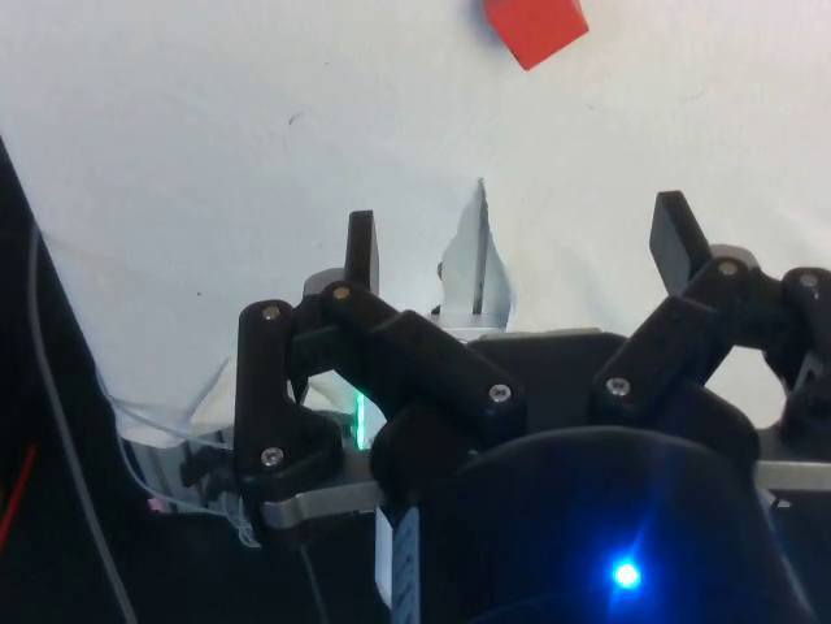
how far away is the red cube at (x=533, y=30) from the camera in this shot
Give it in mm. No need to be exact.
Around 507 millimeters.
